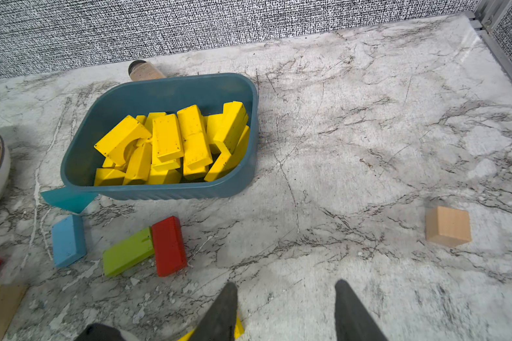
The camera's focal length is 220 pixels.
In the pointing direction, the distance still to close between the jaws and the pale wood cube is 4.5in.
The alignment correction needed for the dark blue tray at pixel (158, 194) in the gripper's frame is 6.1in to the left and 2.1in down.
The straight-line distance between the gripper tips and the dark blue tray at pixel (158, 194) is 9.0in.
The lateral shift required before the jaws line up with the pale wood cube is 6.5in to the right.
